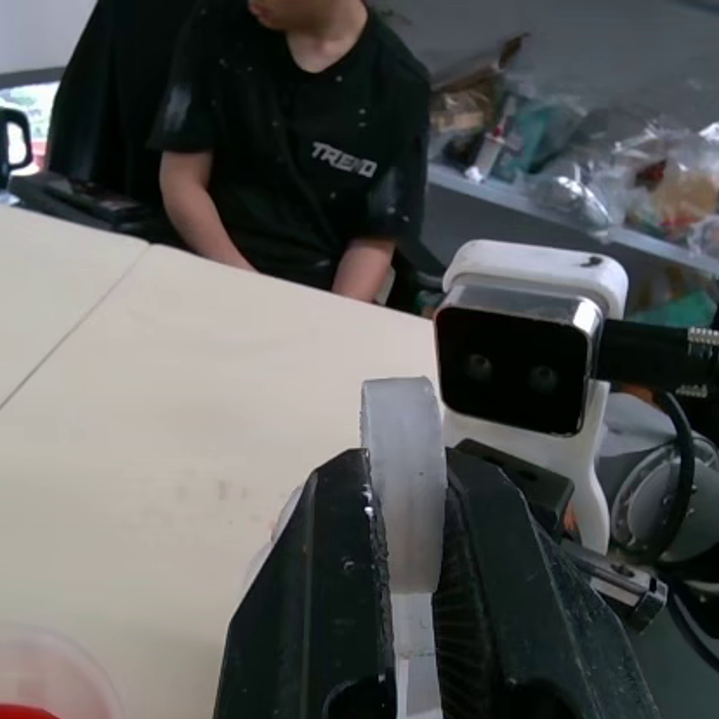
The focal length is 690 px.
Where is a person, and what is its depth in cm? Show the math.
Position in the image: (294, 139)
Endpoints: (163, 97), (426, 168)
Size in pixels = sqrt((426 - 163)**2 + (168 - 97)**2) = 272 px
True size ~ 41.0 cm
Distance = focal length * true size / size in pixels = 690 * 41.0 / 272 = 104.0 cm
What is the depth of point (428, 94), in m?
1.043
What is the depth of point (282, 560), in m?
0.075
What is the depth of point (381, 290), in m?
1.110
